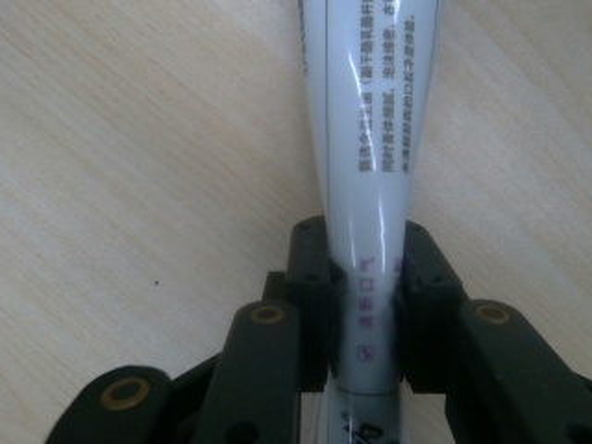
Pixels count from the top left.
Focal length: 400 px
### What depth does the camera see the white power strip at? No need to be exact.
Not visible

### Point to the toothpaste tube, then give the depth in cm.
(370,139), 7cm

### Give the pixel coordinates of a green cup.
Not found

